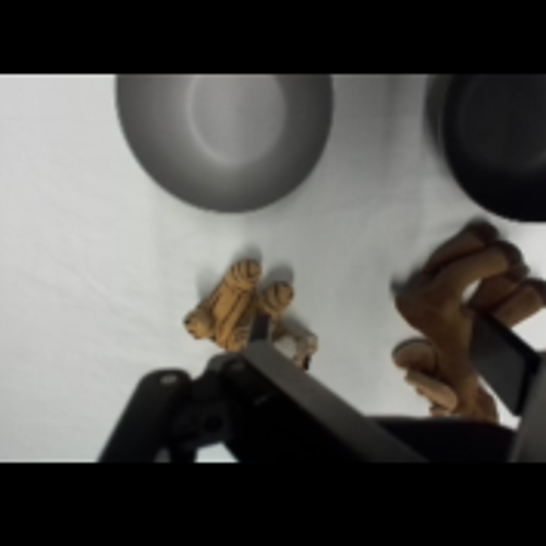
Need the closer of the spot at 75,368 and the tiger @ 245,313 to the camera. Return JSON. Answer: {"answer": "tiger @ 245,313"}
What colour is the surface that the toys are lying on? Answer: The surface is white.
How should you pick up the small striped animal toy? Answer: Close your gripper gently around the middle of its body, so that it is held securely without being squashed, then lift it slowly.
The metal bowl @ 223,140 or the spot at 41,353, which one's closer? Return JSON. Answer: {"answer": "metal bowl @ 223,140"}
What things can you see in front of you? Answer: I can see a grey bowl, a black bowl, a small striped animal toy, a larger brown toy and parts of my gripper on a white cloth.
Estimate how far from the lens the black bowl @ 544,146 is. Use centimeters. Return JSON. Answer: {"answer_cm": 33.6}
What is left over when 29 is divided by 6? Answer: The remainder is 5, because 6 times 4 is 24.
